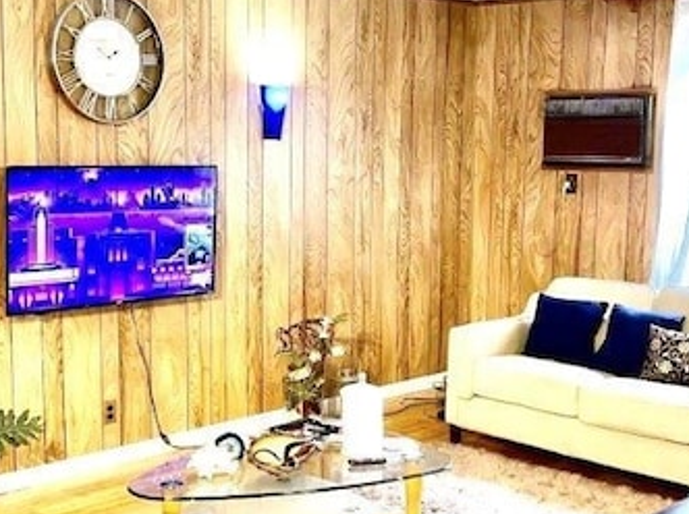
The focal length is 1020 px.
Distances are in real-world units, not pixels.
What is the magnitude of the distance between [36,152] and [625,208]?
3207 millimetres

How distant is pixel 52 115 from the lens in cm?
441

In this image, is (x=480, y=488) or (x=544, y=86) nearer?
(x=480, y=488)

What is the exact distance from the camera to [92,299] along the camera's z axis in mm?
4540

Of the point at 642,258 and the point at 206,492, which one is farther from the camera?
the point at 642,258

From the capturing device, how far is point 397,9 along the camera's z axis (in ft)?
19.4

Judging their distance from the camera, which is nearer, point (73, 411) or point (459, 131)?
point (73, 411)

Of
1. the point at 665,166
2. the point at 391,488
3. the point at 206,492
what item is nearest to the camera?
the point at 206,492

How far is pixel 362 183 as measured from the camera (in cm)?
583

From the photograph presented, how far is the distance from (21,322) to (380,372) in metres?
2.38

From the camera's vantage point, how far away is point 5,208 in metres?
4.19

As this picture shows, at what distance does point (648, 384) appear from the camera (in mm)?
4677

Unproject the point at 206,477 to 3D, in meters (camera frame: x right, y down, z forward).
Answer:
(-0.44, 0.71, 3.28)

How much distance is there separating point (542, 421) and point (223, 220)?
1.84 metres

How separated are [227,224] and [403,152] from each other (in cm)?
140

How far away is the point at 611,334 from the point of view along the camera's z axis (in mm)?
4975

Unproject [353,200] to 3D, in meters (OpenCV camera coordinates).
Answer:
(0.05, -0.32, 5.80)

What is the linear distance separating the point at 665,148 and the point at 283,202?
79.8 inches

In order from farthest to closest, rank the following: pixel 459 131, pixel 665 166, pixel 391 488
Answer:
pixel 459 131 → pixel 665 166 → pixel 391 488

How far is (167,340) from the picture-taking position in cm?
494

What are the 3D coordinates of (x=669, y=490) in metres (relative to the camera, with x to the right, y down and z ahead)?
(1.43, 1.03, 4.53)

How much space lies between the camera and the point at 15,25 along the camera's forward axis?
4.27 metres

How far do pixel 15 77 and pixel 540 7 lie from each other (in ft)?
10.4
